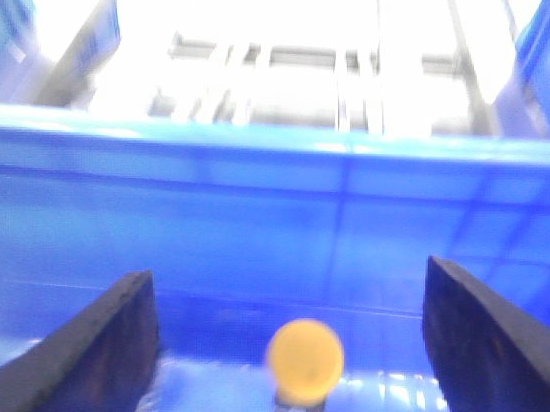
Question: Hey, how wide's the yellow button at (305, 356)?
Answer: Approximately 0.036 m

